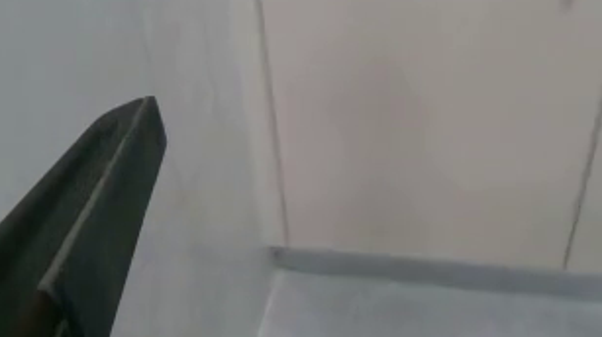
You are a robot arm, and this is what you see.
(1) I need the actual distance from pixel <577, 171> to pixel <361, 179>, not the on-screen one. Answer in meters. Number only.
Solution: 0.264
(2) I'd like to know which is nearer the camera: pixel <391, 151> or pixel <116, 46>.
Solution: pixel <116, 46>
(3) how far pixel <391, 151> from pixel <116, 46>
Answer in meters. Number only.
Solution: 0.371
